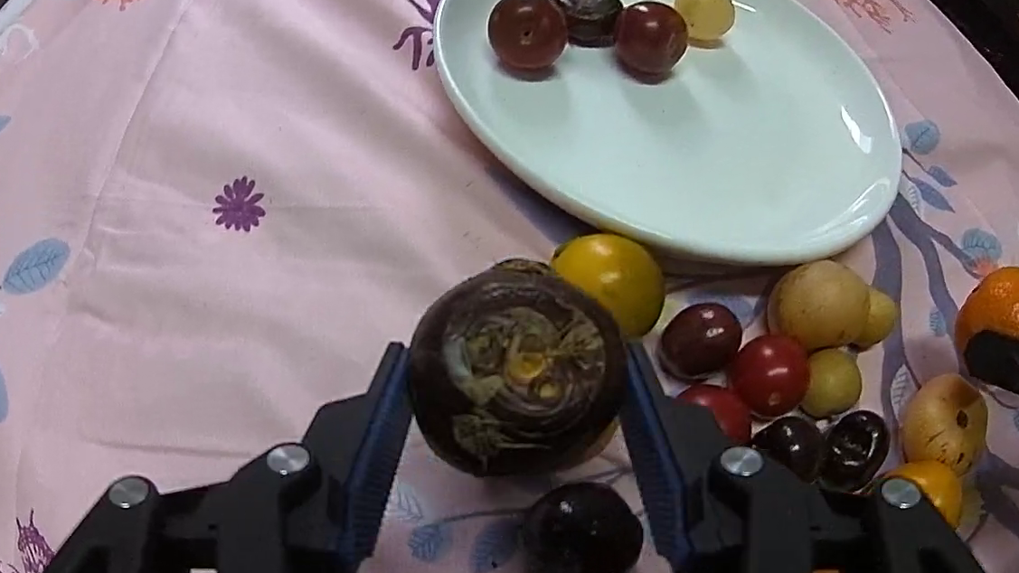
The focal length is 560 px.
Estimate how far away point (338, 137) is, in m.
0.25
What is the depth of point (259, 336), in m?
0.19
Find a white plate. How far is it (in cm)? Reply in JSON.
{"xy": [766, 151], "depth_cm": 26.6}
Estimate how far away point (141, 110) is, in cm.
24.7
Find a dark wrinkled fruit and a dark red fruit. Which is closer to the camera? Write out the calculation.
Dark wrinkled fruit: pixel (580, 534), depth ≈ 13.5 cm
Dark red fruit: pixel (524, 24), depth ≈ 25.5 cm
Depths: 13.5 < 25.5
Answer: dark wrinkled fruit
